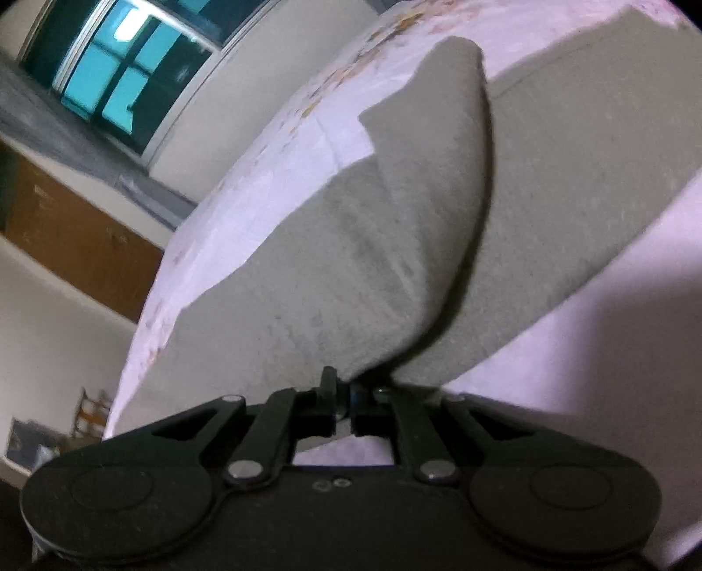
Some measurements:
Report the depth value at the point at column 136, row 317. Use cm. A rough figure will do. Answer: I'd say 222 cm.
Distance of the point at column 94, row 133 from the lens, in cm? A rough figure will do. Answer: Estimated at 129 cm.
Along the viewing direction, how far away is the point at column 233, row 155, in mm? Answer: The depth is 1586 mm.
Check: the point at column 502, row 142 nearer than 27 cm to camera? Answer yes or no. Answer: yes
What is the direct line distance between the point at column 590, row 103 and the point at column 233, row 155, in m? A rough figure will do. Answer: approx 1.79 m
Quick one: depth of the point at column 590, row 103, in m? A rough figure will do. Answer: Depth: 0.11 m.
